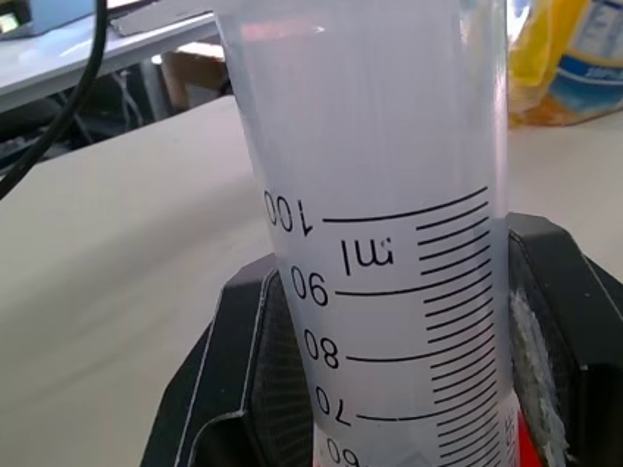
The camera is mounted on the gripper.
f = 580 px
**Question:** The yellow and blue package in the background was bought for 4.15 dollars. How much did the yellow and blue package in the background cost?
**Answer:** 4.15 dollars

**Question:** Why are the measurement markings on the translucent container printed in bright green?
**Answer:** The measurement markings are black, not bright green.

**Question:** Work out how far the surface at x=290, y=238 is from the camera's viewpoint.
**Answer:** 2.9 inches.

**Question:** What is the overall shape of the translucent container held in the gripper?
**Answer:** Cylindrical

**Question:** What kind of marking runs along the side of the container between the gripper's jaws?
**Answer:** It has a graduated scale of lines with numbers and the unit ml.

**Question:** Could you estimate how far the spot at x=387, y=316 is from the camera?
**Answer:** 2.9 inches.

